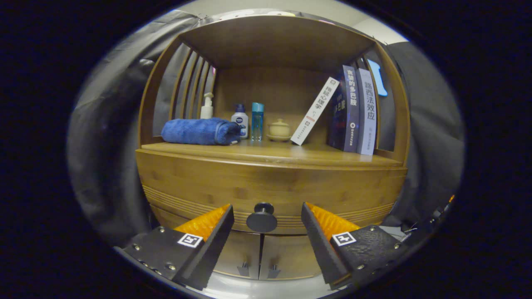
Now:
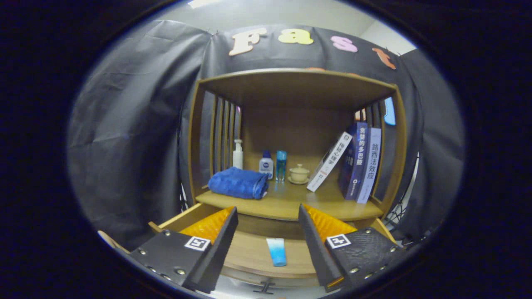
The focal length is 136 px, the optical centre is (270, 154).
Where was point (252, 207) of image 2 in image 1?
[210, 150]
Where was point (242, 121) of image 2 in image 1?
[215, 82]
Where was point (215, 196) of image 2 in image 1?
[169, 145]
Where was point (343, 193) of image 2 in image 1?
[338, 147]
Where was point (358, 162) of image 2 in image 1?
[352, 103]
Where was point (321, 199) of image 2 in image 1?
[312, 150]
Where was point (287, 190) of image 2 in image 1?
[265, 144]
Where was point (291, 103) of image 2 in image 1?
[269, 59]
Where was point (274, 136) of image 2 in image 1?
[249, 95]
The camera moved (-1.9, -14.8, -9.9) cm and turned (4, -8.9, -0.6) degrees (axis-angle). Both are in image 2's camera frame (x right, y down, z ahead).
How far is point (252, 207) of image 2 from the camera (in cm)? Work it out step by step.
In image 1: (210, 150)
Lens distortion: too large to triangulate
Estimated depth ~ 31.8 cm
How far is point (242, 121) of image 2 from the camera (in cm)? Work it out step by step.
In image 1: (215, 82)
Lens distortion: too large to triangulate
Estimated depth ~ 64.2 cm
